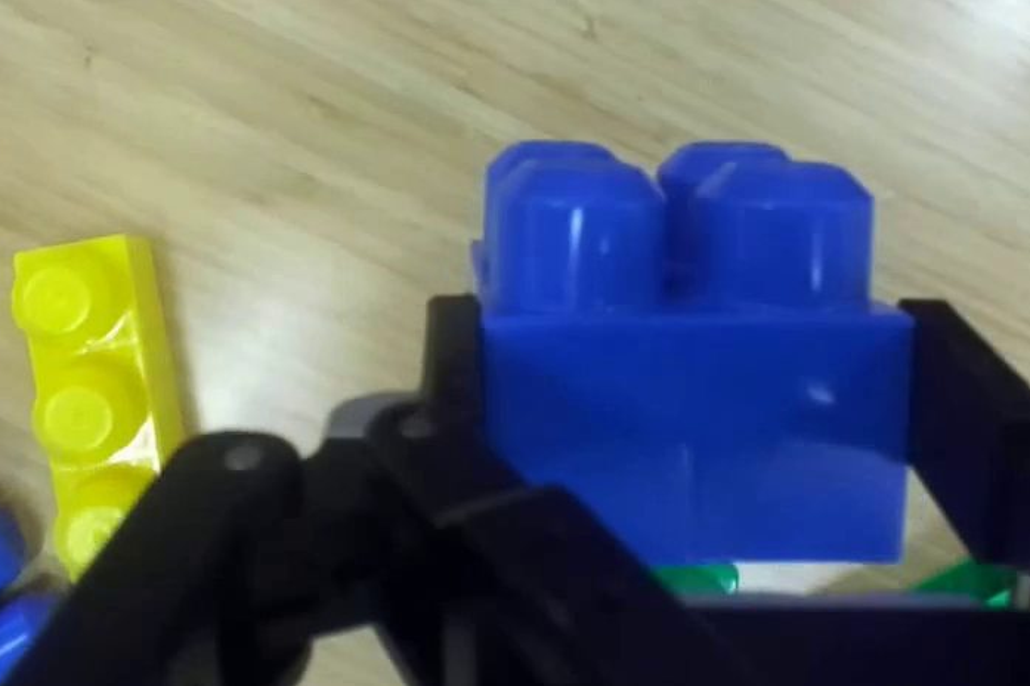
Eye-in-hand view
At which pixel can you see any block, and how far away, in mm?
695,422, 151 mm
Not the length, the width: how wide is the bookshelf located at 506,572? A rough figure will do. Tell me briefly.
I don't see the bookshelf anywhere in the frame.
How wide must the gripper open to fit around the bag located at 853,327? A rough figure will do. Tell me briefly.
I don't see any bag in this image.
